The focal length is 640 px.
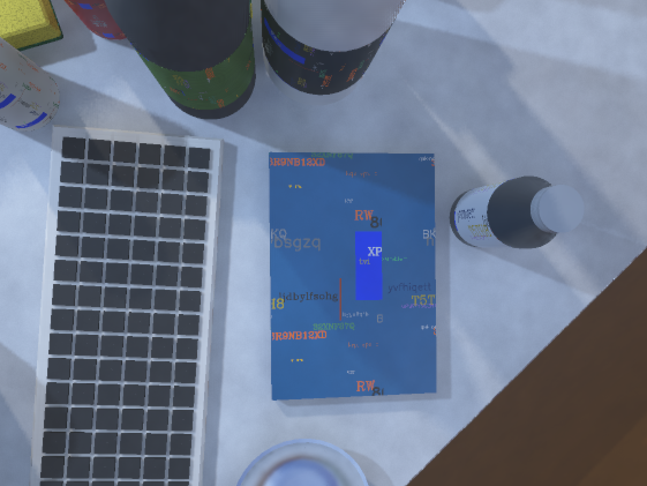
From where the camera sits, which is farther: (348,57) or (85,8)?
(85,8)

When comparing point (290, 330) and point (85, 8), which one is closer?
point (85, 8)

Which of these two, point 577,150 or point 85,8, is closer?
point 85,8

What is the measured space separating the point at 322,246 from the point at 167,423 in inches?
7.31

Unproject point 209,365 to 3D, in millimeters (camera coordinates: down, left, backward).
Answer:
(99, 92, -524)

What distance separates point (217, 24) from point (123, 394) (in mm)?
306

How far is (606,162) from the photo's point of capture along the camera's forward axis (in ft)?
1.834

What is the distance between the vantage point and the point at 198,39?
0.339 m

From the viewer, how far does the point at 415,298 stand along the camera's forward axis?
1.738 feet

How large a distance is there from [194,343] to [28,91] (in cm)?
21.9

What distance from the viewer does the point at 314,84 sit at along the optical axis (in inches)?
18.39

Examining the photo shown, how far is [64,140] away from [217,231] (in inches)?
5.31

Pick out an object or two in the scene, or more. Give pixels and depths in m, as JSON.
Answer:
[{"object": "bottle", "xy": [516, 214], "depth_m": 0.416}, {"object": "keyboard", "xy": [125, 331], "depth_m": 0.512}]

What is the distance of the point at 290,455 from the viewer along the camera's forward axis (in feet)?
1.736

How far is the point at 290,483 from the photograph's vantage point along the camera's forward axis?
0.533m

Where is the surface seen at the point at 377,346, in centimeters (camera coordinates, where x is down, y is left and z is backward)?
(8.6, -4.5, -52.7)

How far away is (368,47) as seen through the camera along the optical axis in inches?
15.55

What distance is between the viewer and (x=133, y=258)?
509 mm
